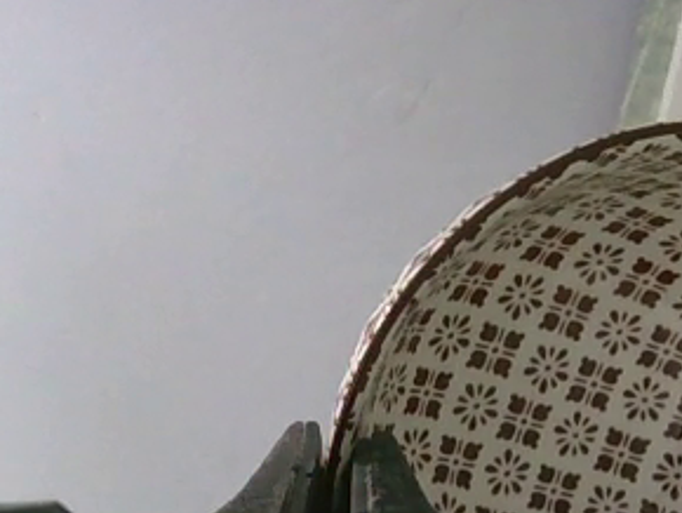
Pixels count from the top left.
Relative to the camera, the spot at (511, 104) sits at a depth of 0.685m.
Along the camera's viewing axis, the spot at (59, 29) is 0.669m out.
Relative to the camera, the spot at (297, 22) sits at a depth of 0.669m.
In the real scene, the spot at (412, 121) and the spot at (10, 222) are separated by 0.310m, point to point.
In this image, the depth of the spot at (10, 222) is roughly 0.707m.
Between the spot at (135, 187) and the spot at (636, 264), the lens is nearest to the spot at (636, 264).
